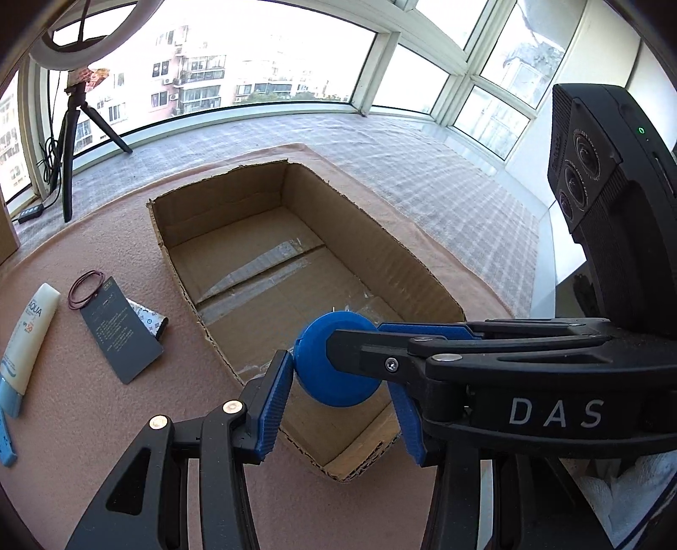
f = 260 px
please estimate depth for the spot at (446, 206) The spot at (446, 206) sits 44.6 cm from the camera.
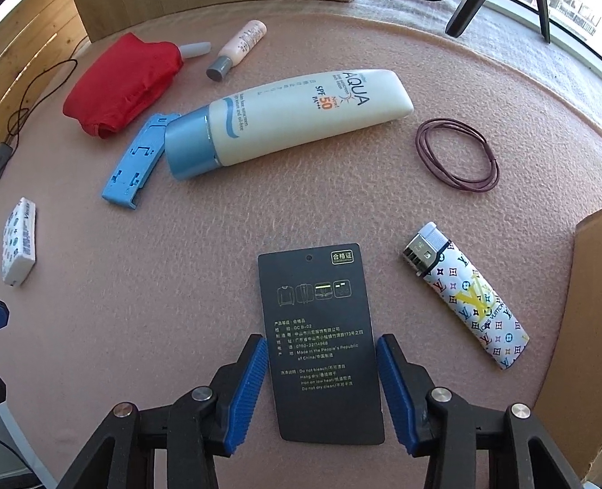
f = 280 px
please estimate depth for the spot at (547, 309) The spot at (547, 309) sits 10.0 cm from the camera.
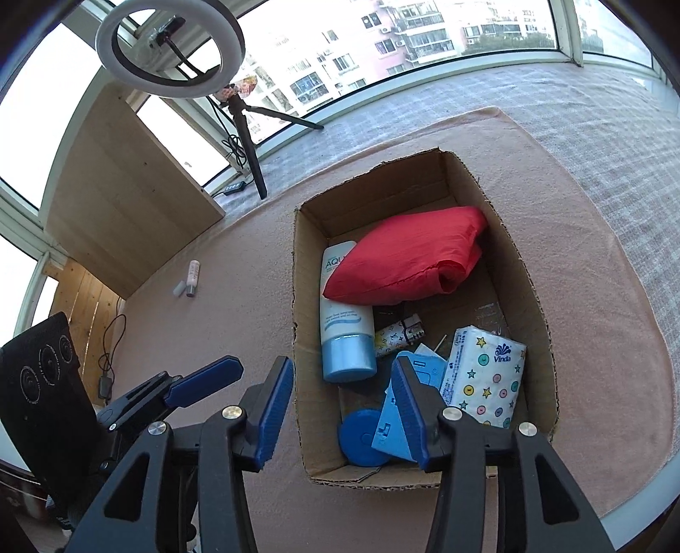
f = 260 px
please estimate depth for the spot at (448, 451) The spot at (448, 451) sits 6.3 cm from the camera.
